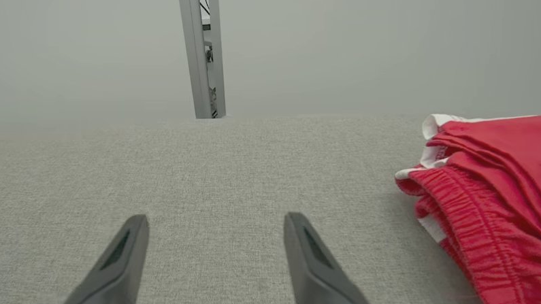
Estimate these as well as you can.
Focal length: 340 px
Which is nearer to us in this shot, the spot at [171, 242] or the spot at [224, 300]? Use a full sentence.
Of the spot at [171, 242] and the spot at [224, 300], the shallower in depth is the spot at [224, 300].
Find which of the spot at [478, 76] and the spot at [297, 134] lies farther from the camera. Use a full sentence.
Of the spot at [478, 76] and the spot at [297, 134], the one sitting further away is the spot at [478, 76].
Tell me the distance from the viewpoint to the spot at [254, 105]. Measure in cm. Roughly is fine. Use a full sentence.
The distance between the camera and the spot at [254, 105] comes out to 73 centimetres.
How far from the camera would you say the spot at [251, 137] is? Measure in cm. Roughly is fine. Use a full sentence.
The z-distance from the camera to the spot at [251, 137] is 37 centimetres.
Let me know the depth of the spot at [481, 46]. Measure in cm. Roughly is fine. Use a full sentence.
The distance from the camera to the spot at [481, 46] is 70 centimetres.
